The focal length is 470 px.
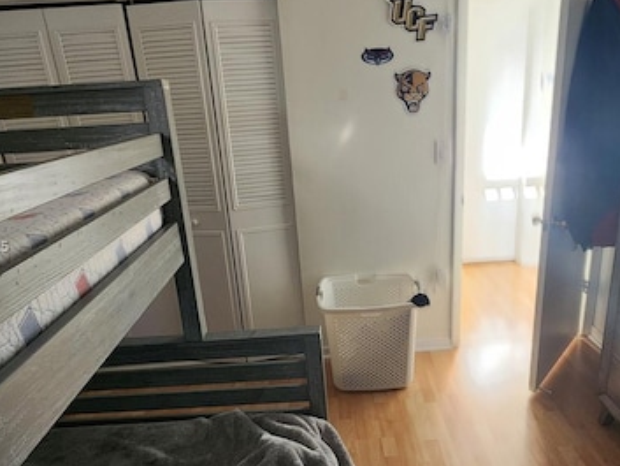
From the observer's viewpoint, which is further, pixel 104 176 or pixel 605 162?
pixel 605 162

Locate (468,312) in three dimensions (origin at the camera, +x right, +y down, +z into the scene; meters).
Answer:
(1.08, 0.54, 3.07)

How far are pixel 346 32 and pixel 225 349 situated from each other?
1.55 m

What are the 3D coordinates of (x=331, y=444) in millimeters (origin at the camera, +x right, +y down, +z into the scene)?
(68, 640, 1399)

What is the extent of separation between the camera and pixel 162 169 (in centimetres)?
140

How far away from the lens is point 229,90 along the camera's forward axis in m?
2.35

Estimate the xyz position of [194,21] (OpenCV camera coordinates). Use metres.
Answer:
(-0.53, -0.98, 2.26)

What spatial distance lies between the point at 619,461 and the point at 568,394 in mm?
448

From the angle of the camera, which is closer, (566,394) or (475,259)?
(566,394)

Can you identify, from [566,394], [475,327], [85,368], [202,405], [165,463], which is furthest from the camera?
[475,327]

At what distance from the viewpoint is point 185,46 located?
2.30 m

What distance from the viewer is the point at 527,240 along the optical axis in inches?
148

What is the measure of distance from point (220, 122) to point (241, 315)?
41.4 inches

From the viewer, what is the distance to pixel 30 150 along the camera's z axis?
1299mm

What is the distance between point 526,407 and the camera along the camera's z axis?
6.96 feet

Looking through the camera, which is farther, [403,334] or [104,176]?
[403,334]

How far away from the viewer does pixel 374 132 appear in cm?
234

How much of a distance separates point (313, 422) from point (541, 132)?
3013 millimetres

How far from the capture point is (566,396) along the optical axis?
7.09 feet

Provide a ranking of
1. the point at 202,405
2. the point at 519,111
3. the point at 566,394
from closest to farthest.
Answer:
1. the point at 202,405
2. the point at 566,394
3. the point at 519,111

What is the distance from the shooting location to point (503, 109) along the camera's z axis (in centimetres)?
353

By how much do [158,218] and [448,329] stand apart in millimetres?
1849

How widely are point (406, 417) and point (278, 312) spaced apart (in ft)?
2.99
